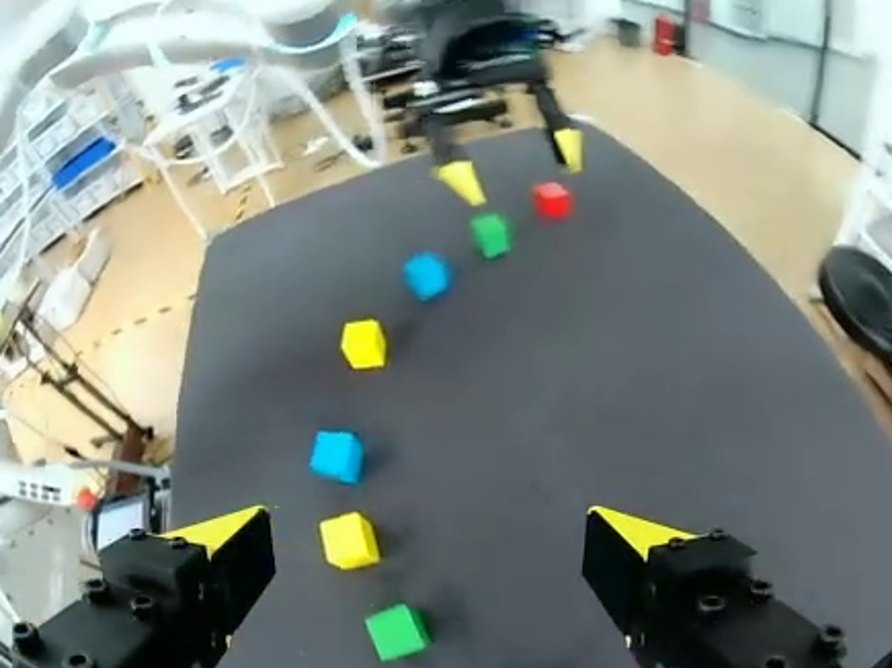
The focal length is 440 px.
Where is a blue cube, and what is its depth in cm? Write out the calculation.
Pixel: (337, 453)
Opposite edges: (332, 478), (344, 430)
Size in the image = √((344 - 332)² + (478 - 430)²) = 49 px
Physical size ≈ 3.9 cm
Distance from the camera = focal length · physical size / size in the image = 440 · 3.9 / 49 = 35.0 cm
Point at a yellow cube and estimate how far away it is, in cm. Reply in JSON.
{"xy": [345, 535], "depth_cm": 28.0}
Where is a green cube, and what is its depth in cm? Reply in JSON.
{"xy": [396, 628], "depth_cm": 23.6}
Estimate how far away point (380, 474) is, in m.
0.34
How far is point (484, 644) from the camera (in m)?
0.25
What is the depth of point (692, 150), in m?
1.90
